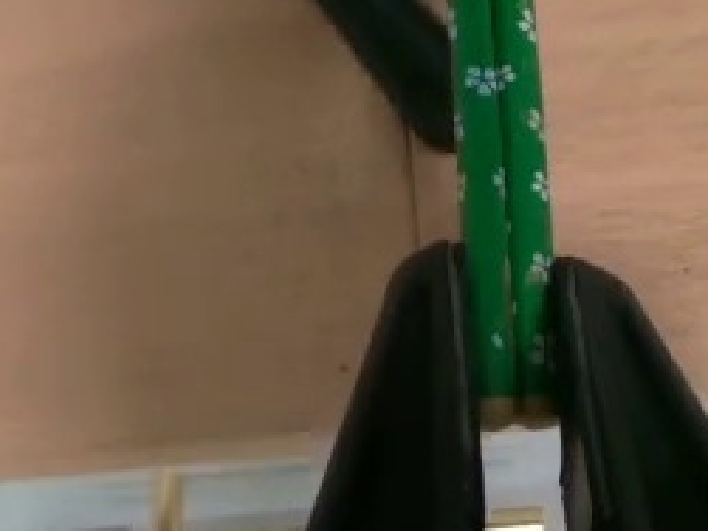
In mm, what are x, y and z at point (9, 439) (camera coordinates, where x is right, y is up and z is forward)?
(-78, -40, 217)

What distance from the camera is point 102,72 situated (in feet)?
0.804

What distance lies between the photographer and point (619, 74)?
0.233 m

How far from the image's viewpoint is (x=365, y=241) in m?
0.223

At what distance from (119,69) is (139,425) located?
0.303 feet

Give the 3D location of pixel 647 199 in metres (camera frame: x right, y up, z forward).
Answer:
(0.072, 0.016, 0.220)

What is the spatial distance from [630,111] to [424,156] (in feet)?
0.176

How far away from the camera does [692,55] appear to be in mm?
233

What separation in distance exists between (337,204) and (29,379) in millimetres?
82

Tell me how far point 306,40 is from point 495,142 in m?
0.113

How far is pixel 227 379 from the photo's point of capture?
21.5 centimetres

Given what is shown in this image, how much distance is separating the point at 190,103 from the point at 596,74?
0.340 ft

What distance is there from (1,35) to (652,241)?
173 mm

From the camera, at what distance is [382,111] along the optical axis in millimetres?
235

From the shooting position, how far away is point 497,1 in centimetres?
15.0

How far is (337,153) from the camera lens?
0.763ft

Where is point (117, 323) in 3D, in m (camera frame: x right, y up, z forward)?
(-0.055, -0.014, 0.222)

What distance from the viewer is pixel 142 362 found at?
21.8 cm
